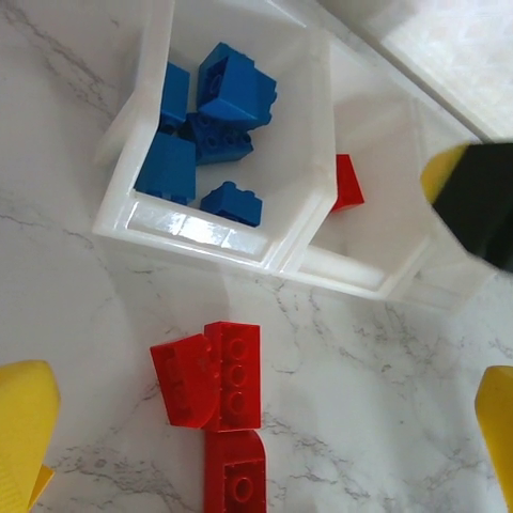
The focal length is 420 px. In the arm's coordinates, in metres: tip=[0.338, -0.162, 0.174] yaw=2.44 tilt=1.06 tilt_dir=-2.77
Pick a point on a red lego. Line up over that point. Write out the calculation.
Red lego: pixel (234, 454)
Going straight down, the gripper lands at: (65, 396)
Offset right in the image ≈ 0.092 m
Offset up in the image ≈ -0.030 m
Image right, in the arm's axes = (cos(yaw), sin(yaw)) = (cos(2.44), sin(2.44)) = (-0.764, 0.645)
Image up, in the arm's axes = (-sin(yaw), cos(yaw)) = (-0.645, -0.764)
Move = offset right · image right + offset up · image up = 0.092 · (-0.764, 0.645) + (-0.030) · (-0.645, -0.764) = (-0.051, 0.082) m
New position = tip + move = (0.338, -0.162) + (-0.051, 0.082) = (0.287, -0.080) m
Length of the move = √((-0.051)² + 0.082²) = 0.097 m
Lined up to begin with (within 0.02 m)? 0.097 ≥ 0.02, so no
